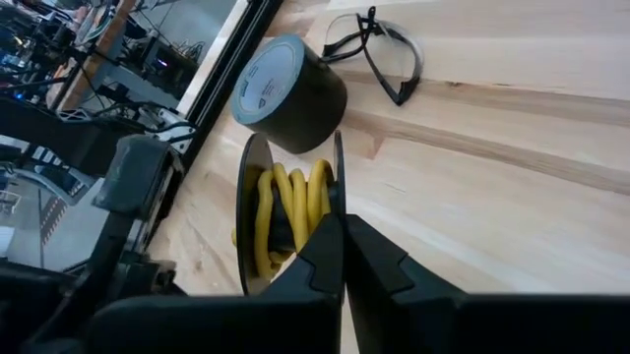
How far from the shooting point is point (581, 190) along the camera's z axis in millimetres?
188

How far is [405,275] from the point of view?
6.4 cm

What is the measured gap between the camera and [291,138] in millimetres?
329

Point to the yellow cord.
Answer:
[290, 210]

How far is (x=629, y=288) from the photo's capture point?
16.2 centimetres

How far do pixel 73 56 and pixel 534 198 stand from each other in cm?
211.3

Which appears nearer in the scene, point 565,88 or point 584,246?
point 584,246

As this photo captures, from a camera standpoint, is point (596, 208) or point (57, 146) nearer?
point (596, 208)

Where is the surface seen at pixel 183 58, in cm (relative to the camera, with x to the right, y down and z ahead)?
(-95.8, -85.7, 234.2)

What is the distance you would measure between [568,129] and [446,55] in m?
0.120

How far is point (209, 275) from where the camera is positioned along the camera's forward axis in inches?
15.18

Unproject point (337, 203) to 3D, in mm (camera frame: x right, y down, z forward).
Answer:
(8, 10, 110)

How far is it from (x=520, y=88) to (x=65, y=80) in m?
2.046

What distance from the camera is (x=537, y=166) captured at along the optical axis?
20.7cm

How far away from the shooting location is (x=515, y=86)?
23.5 centimetres

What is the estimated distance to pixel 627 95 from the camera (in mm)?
191

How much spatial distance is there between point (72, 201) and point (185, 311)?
2480 mm

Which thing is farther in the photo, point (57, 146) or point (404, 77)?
point (57, 146)
